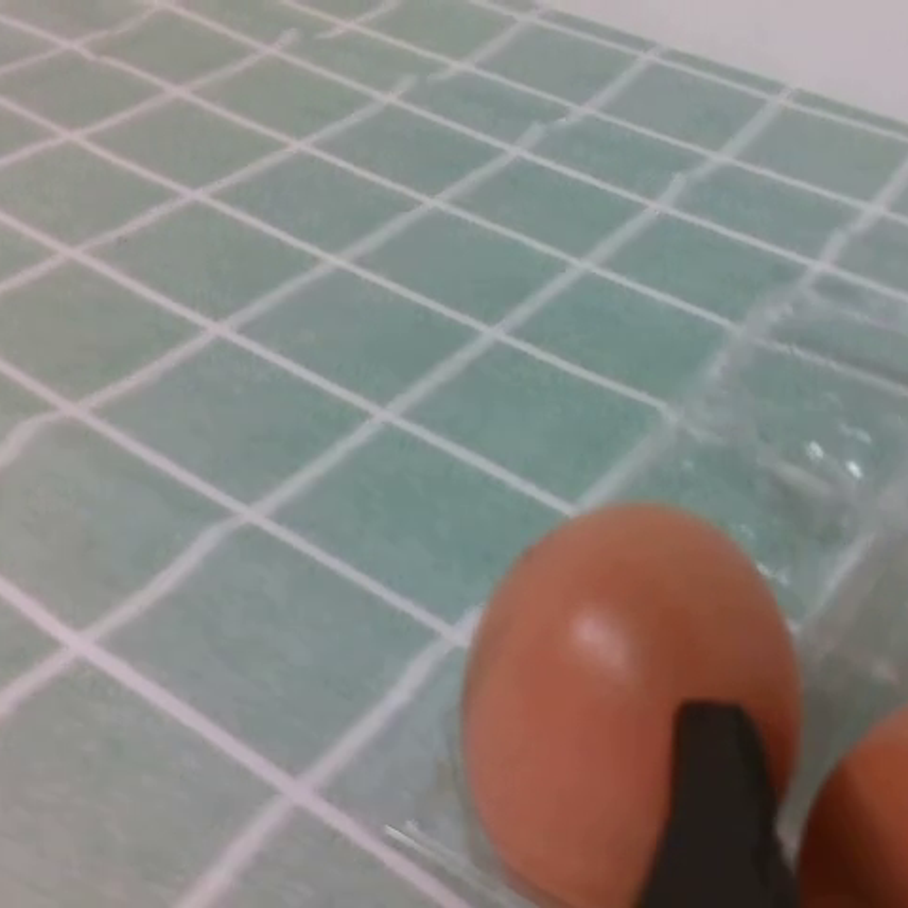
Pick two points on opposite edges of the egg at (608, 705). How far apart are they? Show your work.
Physical size: about 4.7 cm
Opposite edges: (471, 806), (769, 588)
Size in the image = sqrt((769 - 471)^2 + (806 - 588)^2) = 369 px
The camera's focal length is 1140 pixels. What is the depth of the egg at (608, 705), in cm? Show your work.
Distance from the camera = focal length * physical size / size in the image = 1140 * 4.7 / 369 = 14.5 cm
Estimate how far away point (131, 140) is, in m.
0.327
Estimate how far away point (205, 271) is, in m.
0.280
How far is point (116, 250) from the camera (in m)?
0.285
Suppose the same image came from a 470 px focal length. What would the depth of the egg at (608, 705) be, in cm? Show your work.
Distance from the camera = focal length * physical size / size in the image = 470 * 4.7 / 369 = 6.0 cm
